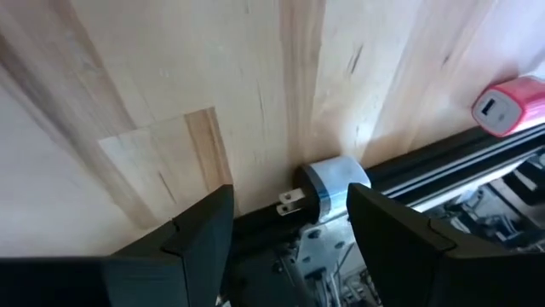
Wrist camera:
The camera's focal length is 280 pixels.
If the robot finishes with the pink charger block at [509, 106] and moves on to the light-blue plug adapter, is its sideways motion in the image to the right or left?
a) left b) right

a

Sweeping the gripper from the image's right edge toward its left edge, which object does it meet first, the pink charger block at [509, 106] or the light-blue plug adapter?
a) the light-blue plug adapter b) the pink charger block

b

